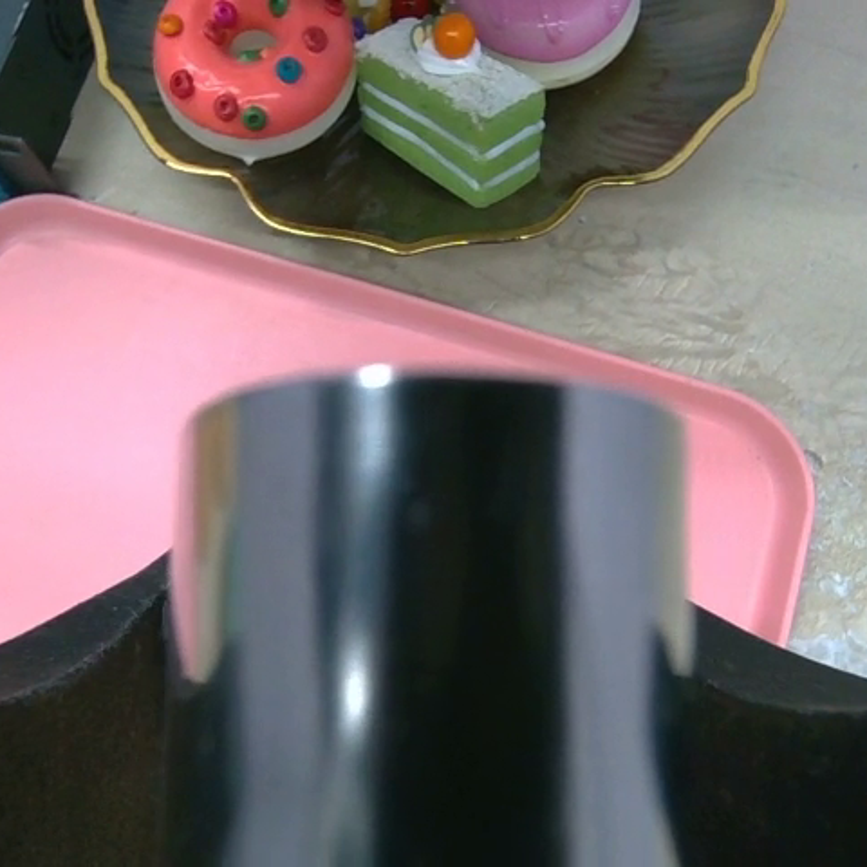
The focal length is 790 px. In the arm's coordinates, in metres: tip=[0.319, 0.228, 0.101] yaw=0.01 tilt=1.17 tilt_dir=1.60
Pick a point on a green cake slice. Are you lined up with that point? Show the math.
Green cake slice: pixel (457, 121)
Spot straight below the gripper: (407, 581)
Gap right in the image: about 0.017 m
Gap up in the image: about 0.136 m
Image right, in the arm's axes = (cos(yaw), sin(yaw)) = (cos(0.01), sin(0.01)) = (1.000, 0.010)
Image up, in the arm's axes = (-sin(yaw), cos(yaw)) = (-0.010, 1.000)
Move = gap right * image right + gap up * image up = 0.017 * (1.000, 0.010) + 0.136 * (-0.010, 1.000) = (0.016, 0.136) m
New position = tip + move = (0.319, 0.228) + (0.016, 0.136) = (0.335, 0.364) m
Distance to move = sqrt(0.016^2 + 0.136^2) = 0.137 m
Lined up (within 0.02 m)? 0.137 >= 0.02, so no
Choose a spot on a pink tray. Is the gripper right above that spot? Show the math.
Pink tray: pixel (96, 316)
Spot straight below the gripper: (407, 581)
Gap right in the image: about -0.111 m
Gap up in the image: about 0.094 m
Image right, in the arm's axes = (cos(yaw), sin(yaw)) = (cos(0.01), sin(0.01)) = (1.000, 0.010)
Image up, in the arm's axes = (-sin(yaw), cos(yaw)) = (-0.010, 1.000)
Move = gap right * image right + gap up * image up = -0.111 * (1.000, 0.010) + 0.094 * (-0.010, 1.000) = (-0.112, 0.093) m
New position = tip + move = (0.319, 0.228) + (-0.112, 0.093) = (0.207, 0.321) m
Distance to move = sqrt((-0.112)^2 + 0.093^2) = 0.146 m
Lined up (within 0.02 m)? 0.146 >= 0.02, so no
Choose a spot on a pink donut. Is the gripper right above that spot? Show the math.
Pink donut: pixel (250, 55)
Spot straight below the gripper: (407, 581)
Gap right in the image: about -0.048 m
Gap up in the image: about 0.163 m
Image right, in the arm's axes = (cos(yaw), sin(yaw)) = (cos(0.01), sin(0.01)) = (1.000, 0.010)
Image up, in the arm's axes = (-sin(yaw), cos(yaw)) = (-0.010, 1.000)
Move = gap right * image right + gap up * image up = -0.048 * (1.000, 0.010) + 0.163 * (-0.010, 1.000) = (-0.050, 0.163) m
New position = tip + move = (0.319, 0.228) + (-0.050, 0.163) = (0.269, 0.391) m
Distance to move = sqrt((-0.050)^2 + 0.163^2) = 0.170 m
Lined up (within 0.02 m)? 0.170 >= 0.02, so no
